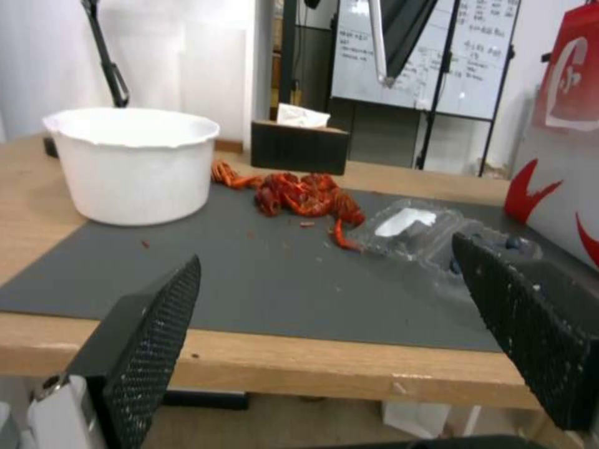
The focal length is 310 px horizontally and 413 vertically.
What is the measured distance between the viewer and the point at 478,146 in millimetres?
2996

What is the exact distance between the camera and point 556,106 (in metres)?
0.51

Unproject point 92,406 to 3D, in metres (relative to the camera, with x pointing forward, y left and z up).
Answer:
(0.067, 0.046, -0.030)

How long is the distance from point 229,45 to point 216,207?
0.42 meters

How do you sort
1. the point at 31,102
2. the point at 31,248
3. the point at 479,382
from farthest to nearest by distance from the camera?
the point at 31,102 > the point at 31,248 > the point at 479,382

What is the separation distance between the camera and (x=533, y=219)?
56.5 centimetres

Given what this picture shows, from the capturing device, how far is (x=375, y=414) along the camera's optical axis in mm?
1180

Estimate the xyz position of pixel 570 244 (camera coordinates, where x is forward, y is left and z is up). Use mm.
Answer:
(491, -445, -19)

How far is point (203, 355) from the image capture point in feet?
0.81

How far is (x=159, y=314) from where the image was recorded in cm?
9.1

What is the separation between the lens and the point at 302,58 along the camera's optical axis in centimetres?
261.2

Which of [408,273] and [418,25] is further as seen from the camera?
[418,25]

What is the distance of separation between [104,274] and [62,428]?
296 mm

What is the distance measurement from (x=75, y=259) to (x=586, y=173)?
0.71 m

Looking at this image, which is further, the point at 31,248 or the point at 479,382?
the point at 31,248

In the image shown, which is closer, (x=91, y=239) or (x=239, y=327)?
(x=239, y=327)

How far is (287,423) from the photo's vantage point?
43.66 inches

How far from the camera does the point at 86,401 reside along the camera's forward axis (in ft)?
0.21

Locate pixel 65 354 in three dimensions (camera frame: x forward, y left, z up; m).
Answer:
(0.234, 0.182, -0.073)

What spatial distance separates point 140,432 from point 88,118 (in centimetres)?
51.9

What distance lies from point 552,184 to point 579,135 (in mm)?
71

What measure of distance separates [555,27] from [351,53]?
5.832 ft

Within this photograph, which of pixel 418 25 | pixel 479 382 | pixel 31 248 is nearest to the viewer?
pixel 479 382
